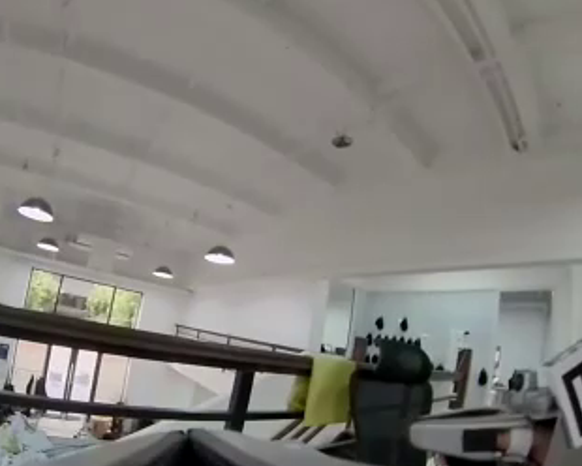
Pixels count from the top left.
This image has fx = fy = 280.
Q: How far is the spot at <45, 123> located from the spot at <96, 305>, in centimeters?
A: 450.5 centimeters
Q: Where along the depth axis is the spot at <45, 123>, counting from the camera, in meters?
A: 3.099 meters
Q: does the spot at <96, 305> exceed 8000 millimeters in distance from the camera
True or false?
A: False
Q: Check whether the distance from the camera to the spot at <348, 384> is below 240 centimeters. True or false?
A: True
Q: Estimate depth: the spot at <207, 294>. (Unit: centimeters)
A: 688.7 centimeters
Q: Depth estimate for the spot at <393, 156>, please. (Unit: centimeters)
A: 406.8 centimeters
